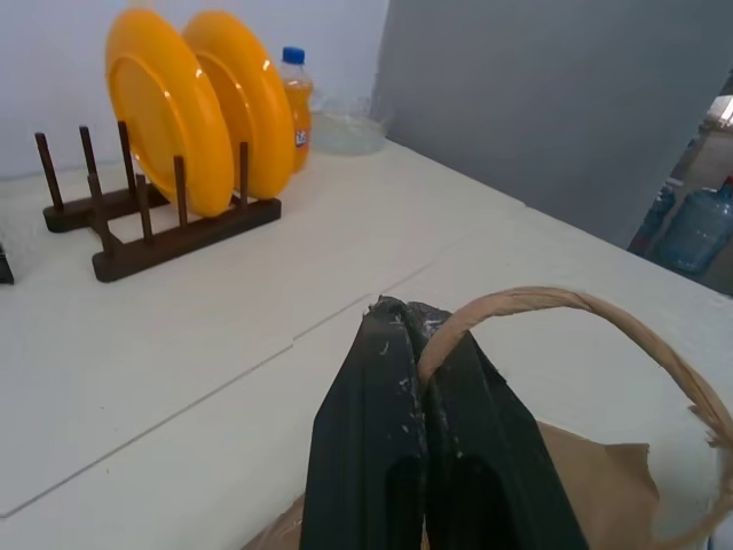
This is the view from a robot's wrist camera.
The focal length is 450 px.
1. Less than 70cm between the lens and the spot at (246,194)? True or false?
true
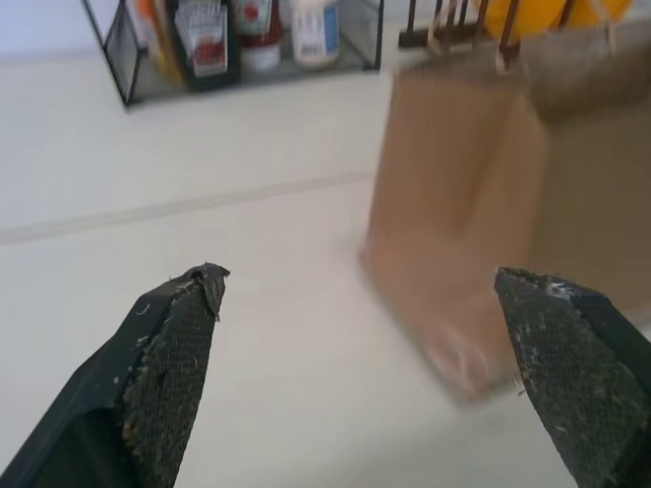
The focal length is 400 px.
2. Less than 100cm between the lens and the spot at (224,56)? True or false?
true
